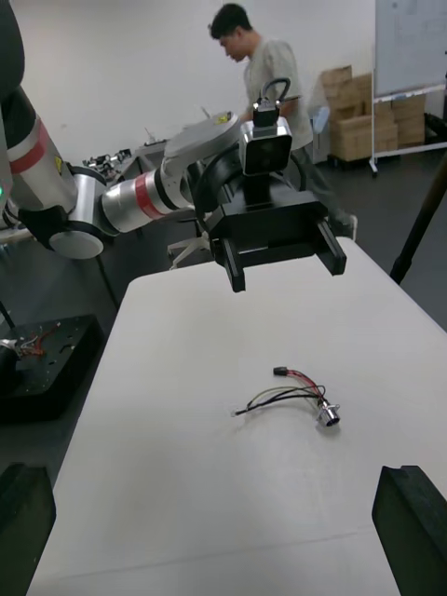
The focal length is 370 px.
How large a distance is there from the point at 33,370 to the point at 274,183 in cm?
186.0

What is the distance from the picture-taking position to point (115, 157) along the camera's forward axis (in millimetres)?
4002

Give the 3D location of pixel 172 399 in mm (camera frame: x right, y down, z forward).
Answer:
(-87, 192, 696)

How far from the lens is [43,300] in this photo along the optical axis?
2.947 m

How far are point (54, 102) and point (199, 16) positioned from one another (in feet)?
6.269

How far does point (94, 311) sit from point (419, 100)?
4.366 meters

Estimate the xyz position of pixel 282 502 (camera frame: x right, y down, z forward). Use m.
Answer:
(0.086, 0.272, 0.485)

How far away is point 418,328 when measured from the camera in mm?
728

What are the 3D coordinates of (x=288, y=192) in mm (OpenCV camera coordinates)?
(67, -103, 353)

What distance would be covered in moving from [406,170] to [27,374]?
440.6 centimetres

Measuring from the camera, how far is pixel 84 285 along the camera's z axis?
303.8cm

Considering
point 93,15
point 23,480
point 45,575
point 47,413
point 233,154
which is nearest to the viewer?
point 23,480

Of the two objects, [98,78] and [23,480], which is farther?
[98,78]

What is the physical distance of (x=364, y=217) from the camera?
333.3 cm

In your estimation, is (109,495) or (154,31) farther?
(154,31)

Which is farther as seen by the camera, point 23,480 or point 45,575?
point 45,575

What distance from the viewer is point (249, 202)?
34.7 cm

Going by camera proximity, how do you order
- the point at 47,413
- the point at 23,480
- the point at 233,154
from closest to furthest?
1. the point at 23,480
2. the point at 233,154
3. the point at 47,413

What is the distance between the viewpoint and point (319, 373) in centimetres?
67.6

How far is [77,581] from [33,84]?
197.86 inches

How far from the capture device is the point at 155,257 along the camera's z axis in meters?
3.285

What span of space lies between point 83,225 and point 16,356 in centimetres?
173.1

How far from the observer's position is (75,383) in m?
1.930
